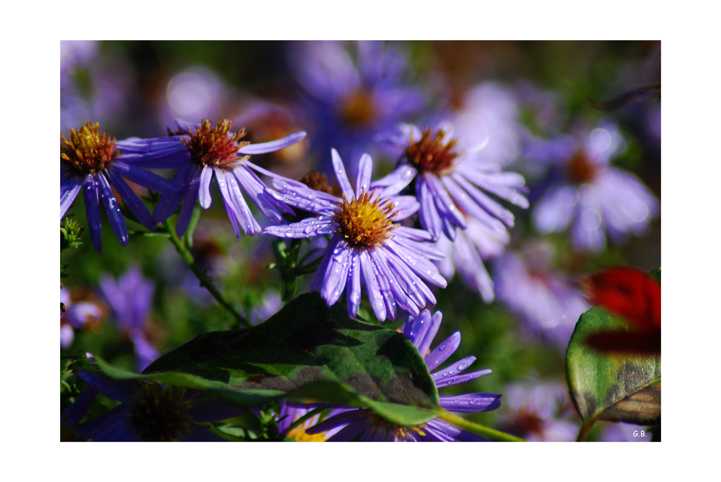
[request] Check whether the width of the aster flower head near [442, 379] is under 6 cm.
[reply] Yes
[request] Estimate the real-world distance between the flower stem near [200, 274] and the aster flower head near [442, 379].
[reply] Roughly 4.6 cm
